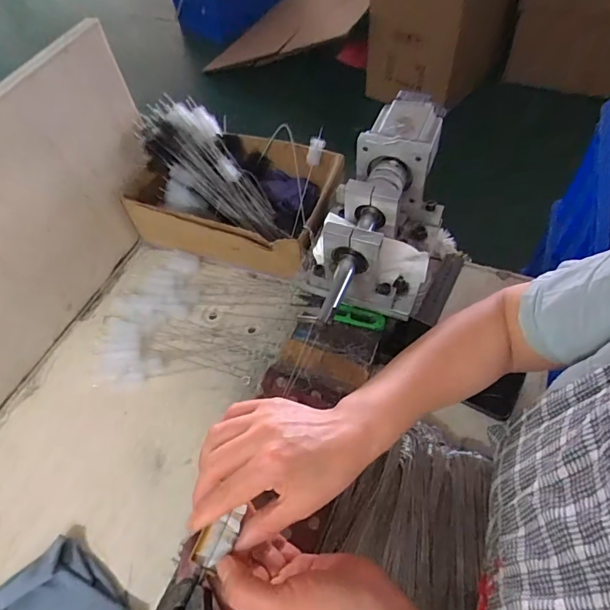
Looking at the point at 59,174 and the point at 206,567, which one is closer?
the point at 206,567

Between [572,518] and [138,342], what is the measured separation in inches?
19.81

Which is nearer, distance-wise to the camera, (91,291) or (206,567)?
(206,567)

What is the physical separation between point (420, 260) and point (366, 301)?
80mm

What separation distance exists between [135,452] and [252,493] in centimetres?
27.9

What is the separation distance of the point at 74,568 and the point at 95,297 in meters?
0.36

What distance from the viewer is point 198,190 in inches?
25.51

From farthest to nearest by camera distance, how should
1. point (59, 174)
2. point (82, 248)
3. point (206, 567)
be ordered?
1. point (82, 248)
2. point (59, 174)
3. point (206, 567)

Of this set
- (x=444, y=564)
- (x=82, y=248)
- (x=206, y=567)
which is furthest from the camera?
(x=82, y=248)

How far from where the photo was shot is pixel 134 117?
62.3cm

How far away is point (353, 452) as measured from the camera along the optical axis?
1.044 ft

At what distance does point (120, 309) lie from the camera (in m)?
0.61

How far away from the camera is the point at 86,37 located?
20.44 inches

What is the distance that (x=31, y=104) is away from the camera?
500mm

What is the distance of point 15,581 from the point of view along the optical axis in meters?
0.43

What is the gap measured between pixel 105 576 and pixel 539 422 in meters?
0.43

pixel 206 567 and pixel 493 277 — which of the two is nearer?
pixel 206 567

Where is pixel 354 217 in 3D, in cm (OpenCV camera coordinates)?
(5.8, -10.1, 50.9)

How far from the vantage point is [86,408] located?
1.777 feet

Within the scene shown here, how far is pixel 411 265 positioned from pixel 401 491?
0.828ft

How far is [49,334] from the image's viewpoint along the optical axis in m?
0.60

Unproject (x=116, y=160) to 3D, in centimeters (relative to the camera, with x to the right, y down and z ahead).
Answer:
(-26.5, -20.4, 62.2)

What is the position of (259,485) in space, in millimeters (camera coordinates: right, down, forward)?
(-30, 120, 292)
